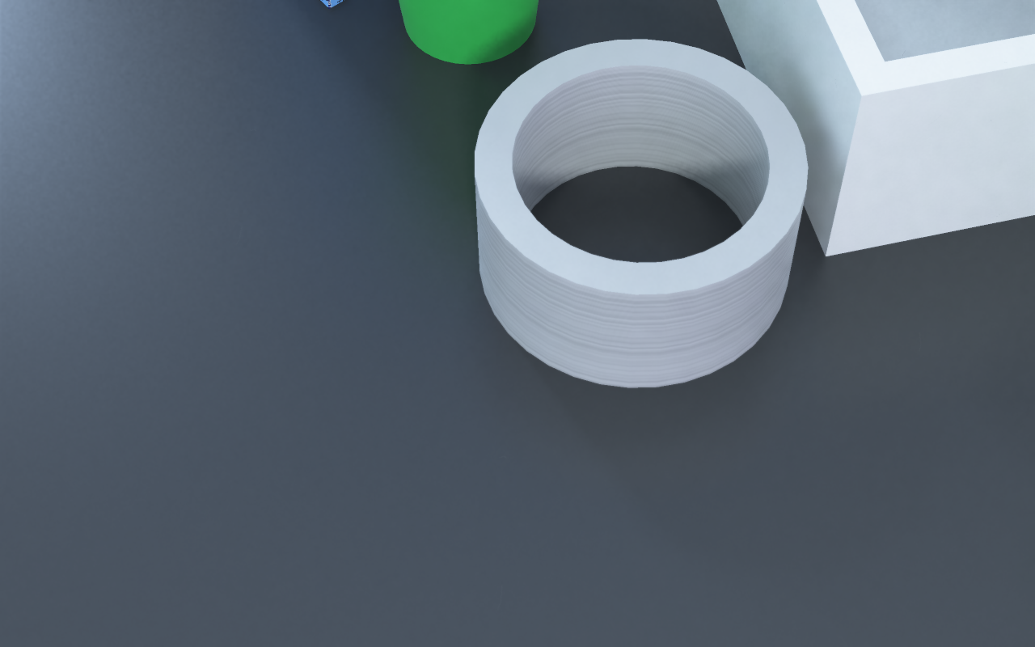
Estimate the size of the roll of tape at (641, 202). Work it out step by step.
Actual size: about 10.8 cm
Opposite edges: (637, 40), (647, 386)
Apparent size = sqrt((647 - 637)^2 + (386 - 40)^2) = 346 px
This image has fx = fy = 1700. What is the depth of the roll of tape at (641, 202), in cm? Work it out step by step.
Distance from the camera = focal length * actual size / apparent size = 1700 * 10.8 / 346 = 53.1 cm
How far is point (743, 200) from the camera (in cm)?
54.1
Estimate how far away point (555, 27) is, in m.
0.601
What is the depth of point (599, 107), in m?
0.538
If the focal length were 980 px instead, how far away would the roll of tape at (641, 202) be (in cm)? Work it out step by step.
Distance from the camera = focal length * actual size / apparent size = 980 * 10.8 / 346 = 30.6 cm
